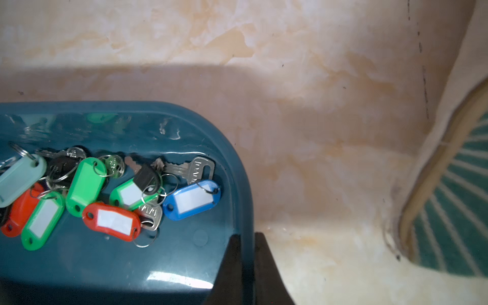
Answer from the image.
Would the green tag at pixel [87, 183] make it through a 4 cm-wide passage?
Yes.
